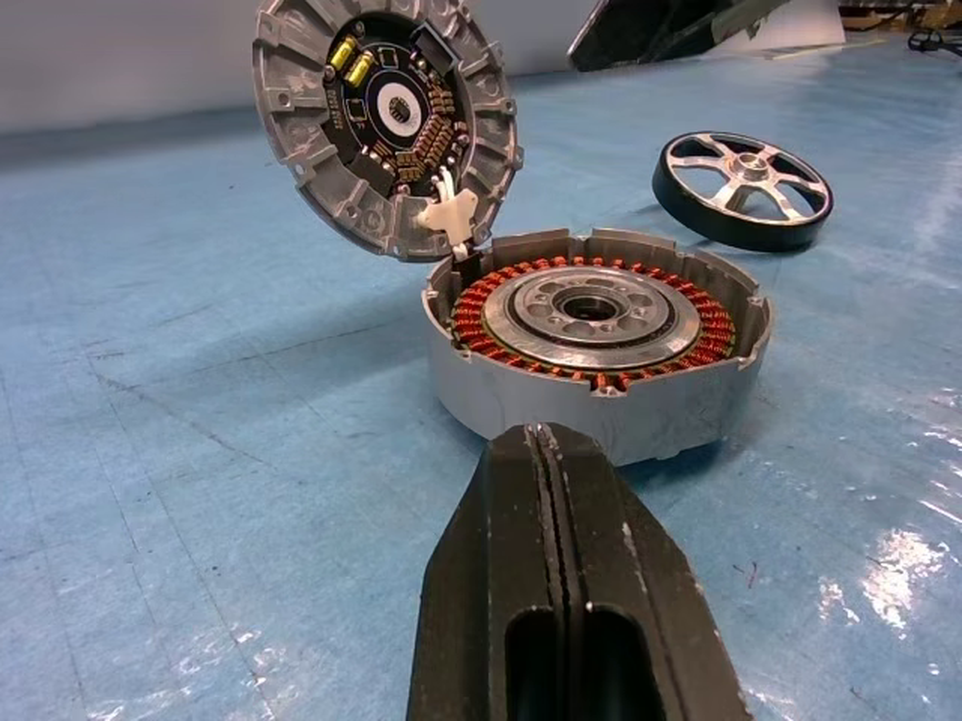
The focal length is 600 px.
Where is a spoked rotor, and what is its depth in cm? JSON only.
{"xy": [740, 184], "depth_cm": 27.6}
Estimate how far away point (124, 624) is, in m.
0.116
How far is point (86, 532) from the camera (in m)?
0.135
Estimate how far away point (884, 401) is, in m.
0.179
